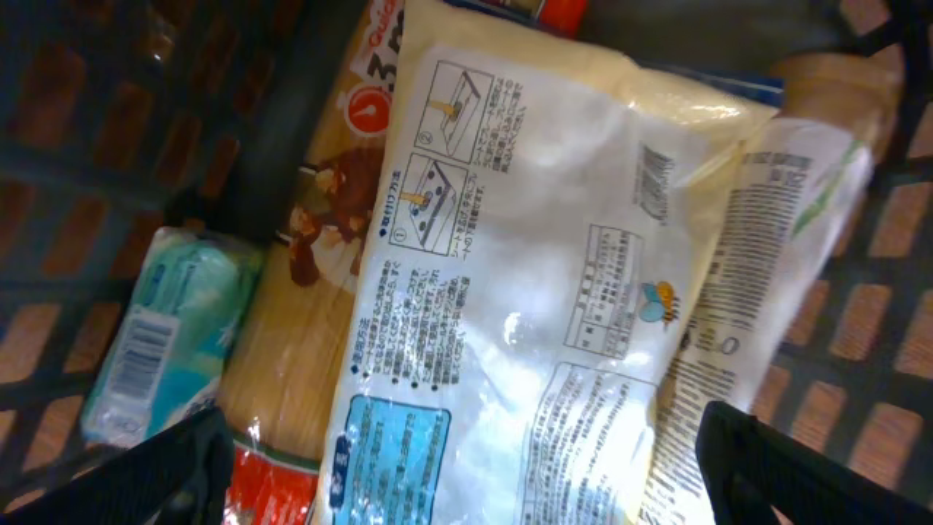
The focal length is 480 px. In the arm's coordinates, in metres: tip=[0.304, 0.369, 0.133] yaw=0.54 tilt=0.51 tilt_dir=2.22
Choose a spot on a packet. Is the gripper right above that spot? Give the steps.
Packet: pixel (561, 150)
Going straight down, the gripper lands at: (475, 377)
Error right in the picture ≈ 0.028 m
Error up in the picture ≈ 0.073 m
Picture right, in the arm's axes = (cos(yaw), sin(yaw)) = (cos(0.54), sin(0.54)) = (0.858, 0.514)
Picture up, in the arm's axes = (-sin(yaw), cos(yaw)) = (-0.514, 0.858)
Move = error right · picture right + error up · picture up = 0.028 · (0.858, 0.514) + 0.073 · (-0.514, 0.858) = (-0.013, 0.077) m
Target = tip + move = (0.304, 0.369) + (-0.013, 0.077) = (0.291, 0.446) m
Length of the move = √((-0.013)² + 0.077²) = 0.078 m
Lined up (within 0.02 m)? 0.078 ≥ 0.02, so no
